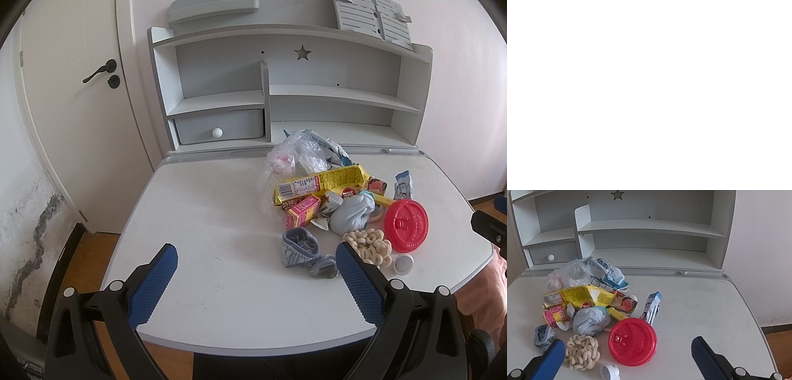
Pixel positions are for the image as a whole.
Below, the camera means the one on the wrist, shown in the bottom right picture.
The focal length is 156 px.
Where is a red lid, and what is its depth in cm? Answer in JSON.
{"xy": [632, 344], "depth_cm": 23.7}
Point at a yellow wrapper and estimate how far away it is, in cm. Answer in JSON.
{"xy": [580, 296], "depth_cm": 29.1}
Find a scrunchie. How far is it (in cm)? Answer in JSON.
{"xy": [582, 352], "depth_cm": 22.7}
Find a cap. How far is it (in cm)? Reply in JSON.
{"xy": [609, 372], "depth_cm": 20.8}
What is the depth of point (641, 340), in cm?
23.6
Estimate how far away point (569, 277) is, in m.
0.327
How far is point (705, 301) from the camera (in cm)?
35.7
